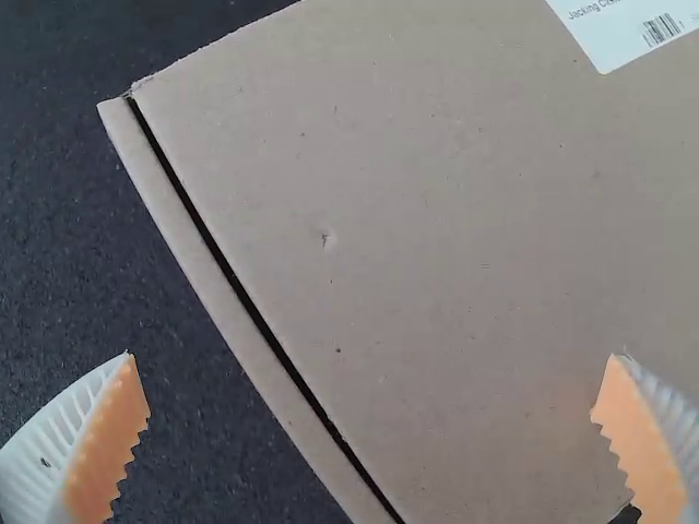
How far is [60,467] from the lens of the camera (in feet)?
0.274

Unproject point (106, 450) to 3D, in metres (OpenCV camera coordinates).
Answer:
(-0.051, 0.034, 0.099)

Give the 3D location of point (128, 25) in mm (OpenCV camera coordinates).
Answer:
(-97, -97, 198)

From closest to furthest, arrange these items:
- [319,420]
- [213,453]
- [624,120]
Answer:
[319,420] → [624,120] → [213,453]

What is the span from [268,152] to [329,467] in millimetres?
57

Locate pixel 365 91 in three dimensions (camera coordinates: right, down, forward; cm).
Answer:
(-0.2, -3.5, 11.1)

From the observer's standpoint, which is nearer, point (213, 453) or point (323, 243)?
point (323, 243)

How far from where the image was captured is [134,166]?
0.102 m

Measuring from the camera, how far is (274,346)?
102 millimetres

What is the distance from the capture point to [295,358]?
102mm

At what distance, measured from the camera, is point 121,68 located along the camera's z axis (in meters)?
0.194

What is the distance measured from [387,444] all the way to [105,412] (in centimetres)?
5.4

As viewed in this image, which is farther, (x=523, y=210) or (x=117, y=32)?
(x=117, y=32)

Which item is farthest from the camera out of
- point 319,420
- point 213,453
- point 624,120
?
point 213,453

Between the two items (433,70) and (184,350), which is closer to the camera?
(433,70)

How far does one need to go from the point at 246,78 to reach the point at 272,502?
135 millimetres

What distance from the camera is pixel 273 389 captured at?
101 millimetres

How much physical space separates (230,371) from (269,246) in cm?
9.4

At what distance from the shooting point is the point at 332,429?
101 millimetres

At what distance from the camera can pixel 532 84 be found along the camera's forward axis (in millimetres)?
119

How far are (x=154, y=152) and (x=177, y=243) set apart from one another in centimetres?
1.8

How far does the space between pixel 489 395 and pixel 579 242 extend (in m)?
0.036

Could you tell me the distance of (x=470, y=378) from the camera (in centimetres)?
10.8
